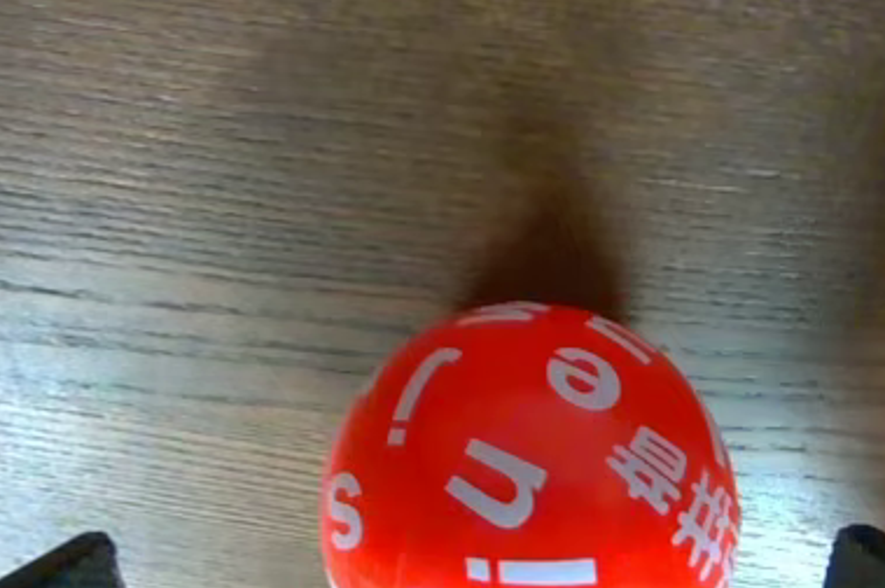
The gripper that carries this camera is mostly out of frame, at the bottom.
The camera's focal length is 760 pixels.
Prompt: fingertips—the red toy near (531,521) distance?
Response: 10 mm

